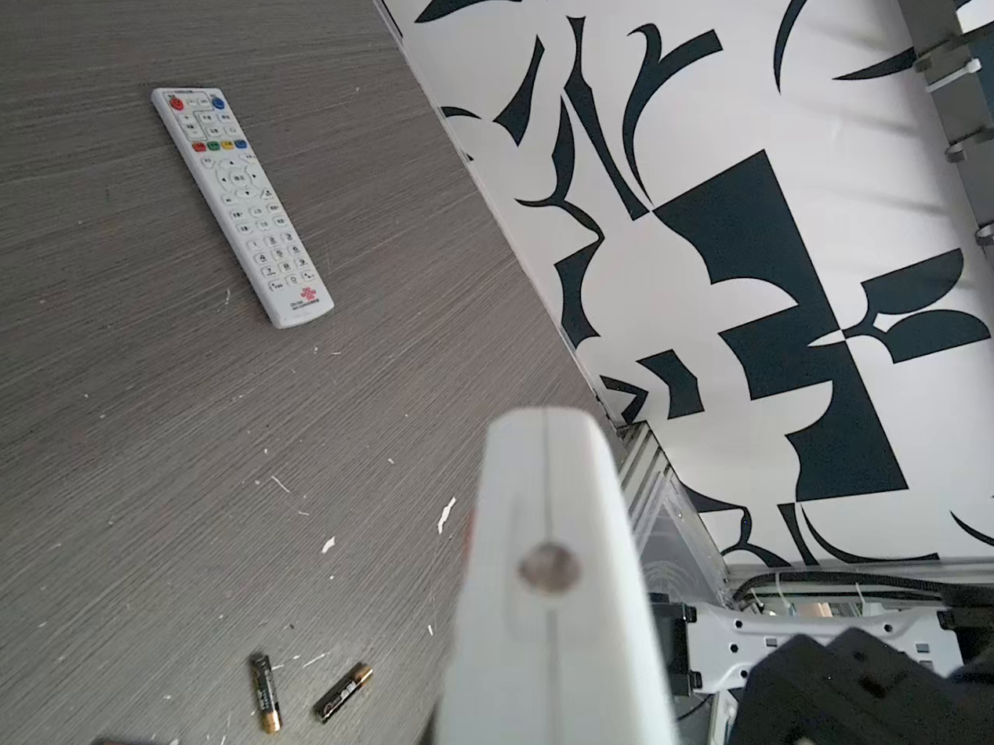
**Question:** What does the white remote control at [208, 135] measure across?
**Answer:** The physical width of the white remote control at [208, 135] comes out to 4.8cm.

